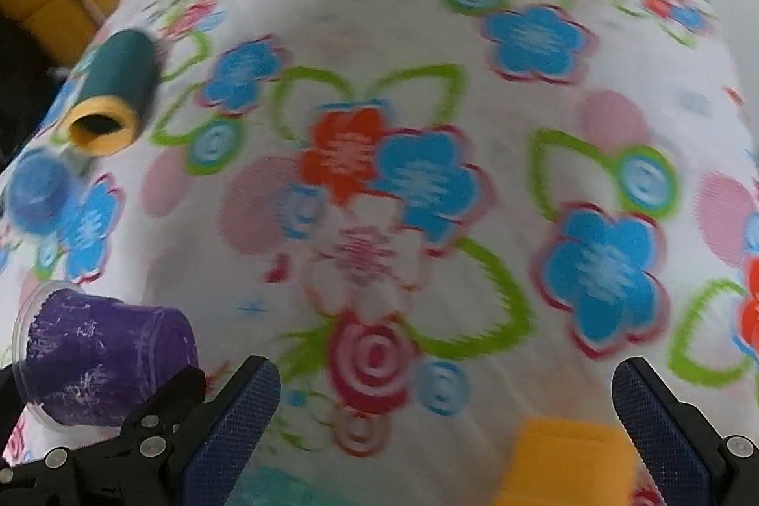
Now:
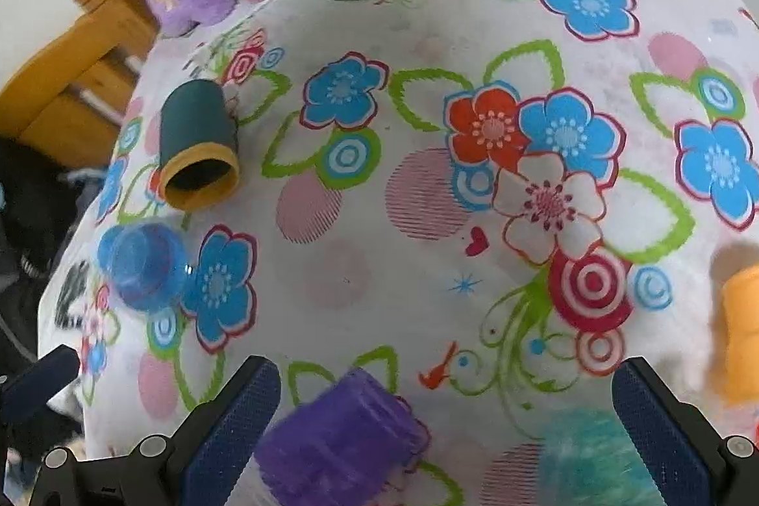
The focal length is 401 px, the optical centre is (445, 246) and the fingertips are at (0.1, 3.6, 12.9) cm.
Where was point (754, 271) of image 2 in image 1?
[557, 426]
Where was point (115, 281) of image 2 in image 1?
[25, 197]
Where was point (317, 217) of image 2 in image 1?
[169, 196]
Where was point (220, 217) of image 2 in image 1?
[110, 167]
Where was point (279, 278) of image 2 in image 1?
[126, 242]
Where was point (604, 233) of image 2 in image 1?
[410, 306]
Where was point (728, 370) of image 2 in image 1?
out of view
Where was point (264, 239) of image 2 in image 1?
[130, 201]
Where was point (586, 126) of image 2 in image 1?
[449, 177]
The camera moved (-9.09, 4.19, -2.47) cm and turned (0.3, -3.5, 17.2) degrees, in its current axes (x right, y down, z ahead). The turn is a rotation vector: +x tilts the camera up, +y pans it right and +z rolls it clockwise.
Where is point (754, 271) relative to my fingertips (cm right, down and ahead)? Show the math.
In image 1: (557, 426)
Lens distortion: too large to triangulate
Depth ~ 16.5 cm
Right of the camera ~ 16.3 cm
Down from the camera ~ 1.4 cm
Offset = (right, down, depth) - fingertips = (16.3, 1.4, 16.5) - (0.1, 3.6, 12.9) = (16.2, -2.2, 3.6) cm
Would closing now pinch that exact spot? no
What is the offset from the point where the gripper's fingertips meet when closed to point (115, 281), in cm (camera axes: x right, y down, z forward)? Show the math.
In image 1: (25, 197)
Lens distortion: too large to triangulate
Depth ~ 20.8 cm
Right of the camera ~ -23.1 cm
Down from the camera ~ 2.5 cm
Offset = (right, down, depth) - fingertips = (-23.1, 2.5, 20.8) - (0.1, 3.6, 12.9) = (-23.2, -1.1, 7.9) cm
Would closing now pinch that exact spot? no
